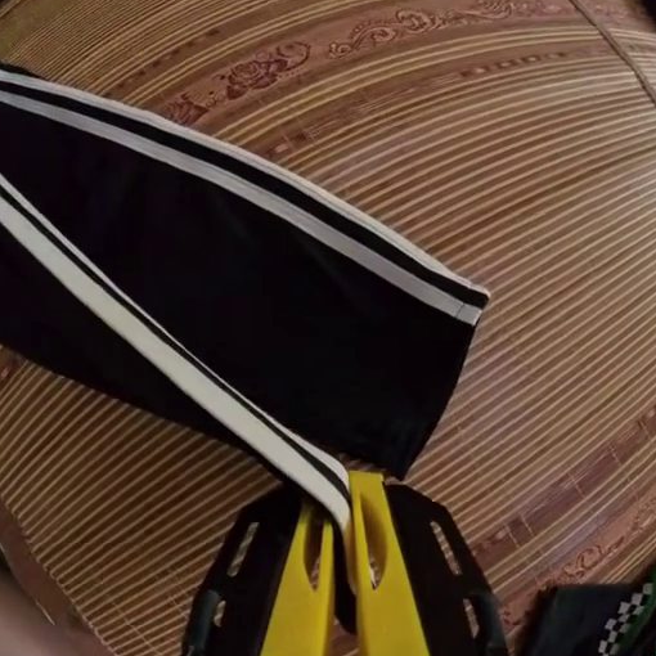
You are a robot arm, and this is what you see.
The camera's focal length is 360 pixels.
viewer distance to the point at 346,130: 0.44 meters
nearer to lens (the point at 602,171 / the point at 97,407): the point at 97,407
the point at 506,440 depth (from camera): 0.41 meters
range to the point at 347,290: 0.40 meters
